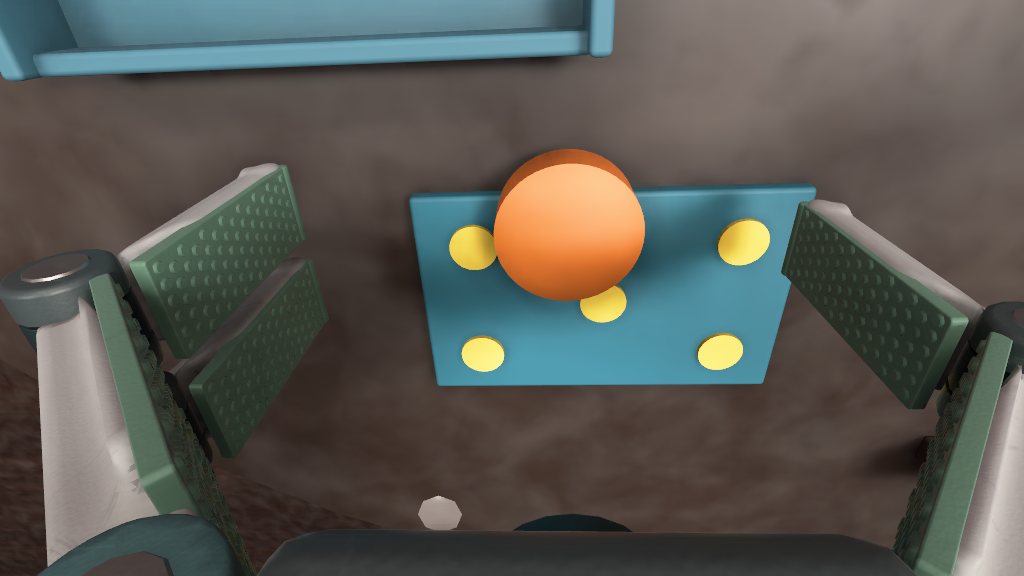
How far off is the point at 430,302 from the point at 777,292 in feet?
0.497

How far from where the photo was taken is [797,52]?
0.178 m

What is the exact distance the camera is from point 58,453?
2.73 inches

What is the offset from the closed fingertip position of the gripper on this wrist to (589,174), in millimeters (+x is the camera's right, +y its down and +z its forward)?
(16, -24, 0)

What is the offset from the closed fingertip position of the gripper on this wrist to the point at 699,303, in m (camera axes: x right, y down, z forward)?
(0.072, 0.022, 0.048)

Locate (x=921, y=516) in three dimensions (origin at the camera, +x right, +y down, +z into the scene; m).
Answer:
(0.057, 0.032, 0.071)

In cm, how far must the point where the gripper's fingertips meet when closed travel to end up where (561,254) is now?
1.6

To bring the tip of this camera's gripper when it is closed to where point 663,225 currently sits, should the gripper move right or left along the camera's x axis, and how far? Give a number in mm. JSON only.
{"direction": "right", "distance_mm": 50}

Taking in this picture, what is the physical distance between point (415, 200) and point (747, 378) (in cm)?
17.6

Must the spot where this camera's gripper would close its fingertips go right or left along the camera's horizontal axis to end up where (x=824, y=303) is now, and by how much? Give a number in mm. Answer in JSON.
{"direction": "right", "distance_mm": 82}

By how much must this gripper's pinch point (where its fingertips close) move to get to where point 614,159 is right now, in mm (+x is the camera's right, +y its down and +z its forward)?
(29, -35, 25)

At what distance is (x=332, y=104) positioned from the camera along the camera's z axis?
0.633 feet

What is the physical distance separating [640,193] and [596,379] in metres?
0.096

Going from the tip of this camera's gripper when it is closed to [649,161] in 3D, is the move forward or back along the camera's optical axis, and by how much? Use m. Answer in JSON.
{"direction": "forward", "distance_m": 0.025}

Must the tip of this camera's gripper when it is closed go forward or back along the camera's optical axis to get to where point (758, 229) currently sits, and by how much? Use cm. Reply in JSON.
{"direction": "forward", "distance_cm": 2.7}

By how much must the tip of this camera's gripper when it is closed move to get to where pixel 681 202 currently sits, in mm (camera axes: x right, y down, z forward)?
(56, -18, 25)

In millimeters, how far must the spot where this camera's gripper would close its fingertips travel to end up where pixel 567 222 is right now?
14

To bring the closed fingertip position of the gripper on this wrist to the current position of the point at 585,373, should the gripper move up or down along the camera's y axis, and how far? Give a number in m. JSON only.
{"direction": "down", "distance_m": 0.057}

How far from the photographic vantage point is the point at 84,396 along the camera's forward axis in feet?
0.259

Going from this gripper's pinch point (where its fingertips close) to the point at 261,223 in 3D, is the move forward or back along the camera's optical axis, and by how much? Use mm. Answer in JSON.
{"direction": "back", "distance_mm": 26}
